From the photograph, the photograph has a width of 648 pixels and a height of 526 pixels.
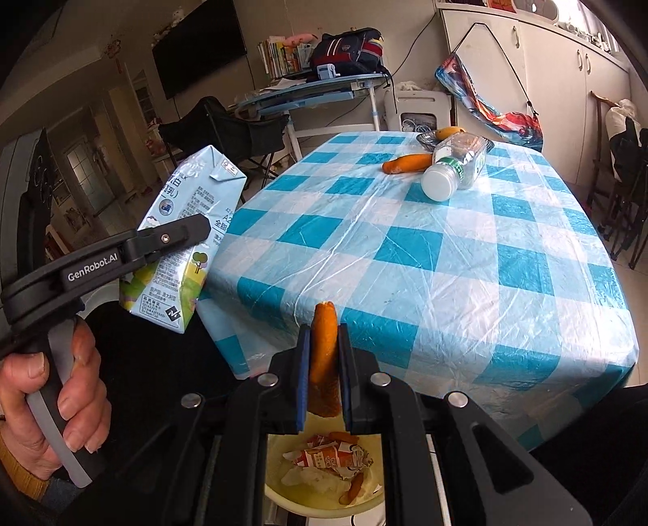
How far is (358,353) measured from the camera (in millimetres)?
94

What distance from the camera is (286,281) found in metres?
0.213

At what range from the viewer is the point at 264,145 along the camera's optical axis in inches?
41.55

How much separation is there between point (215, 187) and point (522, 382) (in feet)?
0.859

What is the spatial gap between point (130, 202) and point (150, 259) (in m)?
4.125

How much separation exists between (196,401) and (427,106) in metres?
1.423

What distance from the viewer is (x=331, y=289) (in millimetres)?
196

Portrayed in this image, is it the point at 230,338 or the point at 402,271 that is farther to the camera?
the point at 230,338

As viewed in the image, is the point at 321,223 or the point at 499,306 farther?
the point at 321,223

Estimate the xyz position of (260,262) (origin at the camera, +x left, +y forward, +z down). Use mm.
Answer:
(63, 241, -9)

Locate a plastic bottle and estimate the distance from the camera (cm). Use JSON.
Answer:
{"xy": [453, 170], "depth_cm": 23.2}

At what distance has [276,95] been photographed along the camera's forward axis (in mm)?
1061

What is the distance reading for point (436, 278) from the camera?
0.182 m

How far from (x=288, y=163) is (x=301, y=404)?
5.990 feet

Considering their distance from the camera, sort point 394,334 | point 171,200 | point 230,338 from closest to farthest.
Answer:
1. point 171,200
2. point 394,334
3. point 230,338

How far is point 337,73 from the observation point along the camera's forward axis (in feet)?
2.866

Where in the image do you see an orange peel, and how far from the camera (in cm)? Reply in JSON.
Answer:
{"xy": [322, 352], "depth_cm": 10.1}

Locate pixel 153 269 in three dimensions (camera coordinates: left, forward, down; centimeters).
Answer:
(10.2, 12.3, -0.1)

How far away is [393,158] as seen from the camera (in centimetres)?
38.5

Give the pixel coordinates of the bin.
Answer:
(283, 500)
